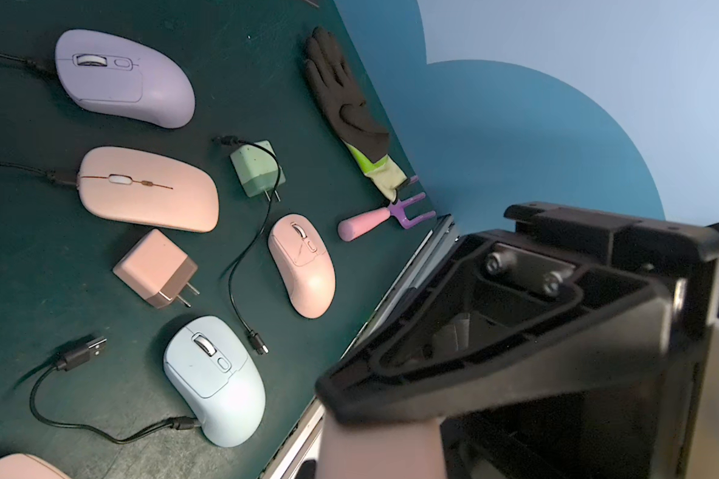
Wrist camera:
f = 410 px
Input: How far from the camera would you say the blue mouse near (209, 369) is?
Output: 32.3 centimeters
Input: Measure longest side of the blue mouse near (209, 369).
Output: 10.2 centimeters
